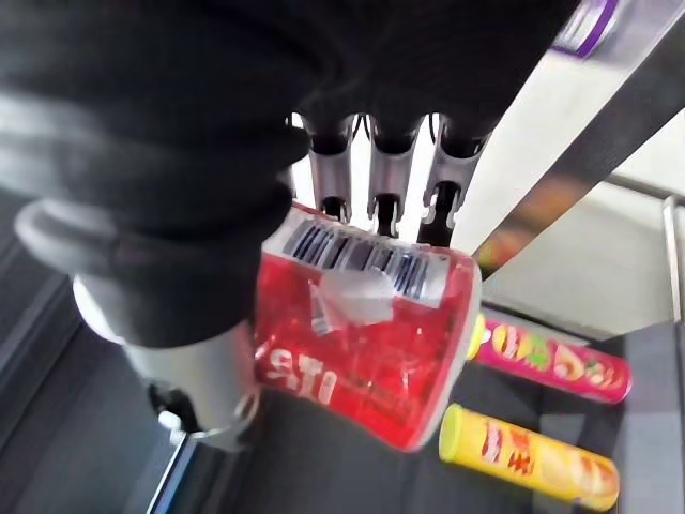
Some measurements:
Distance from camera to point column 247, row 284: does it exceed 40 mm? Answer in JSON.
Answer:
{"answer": true}
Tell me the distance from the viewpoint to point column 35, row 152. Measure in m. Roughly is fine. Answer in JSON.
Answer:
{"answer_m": 0.04}
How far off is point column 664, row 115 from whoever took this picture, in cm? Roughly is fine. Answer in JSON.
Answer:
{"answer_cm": 21}
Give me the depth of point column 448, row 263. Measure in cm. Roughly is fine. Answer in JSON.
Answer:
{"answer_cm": 10}
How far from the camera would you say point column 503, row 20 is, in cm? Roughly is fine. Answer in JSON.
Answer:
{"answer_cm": 6}
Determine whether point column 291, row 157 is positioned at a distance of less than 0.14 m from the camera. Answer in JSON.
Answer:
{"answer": true}
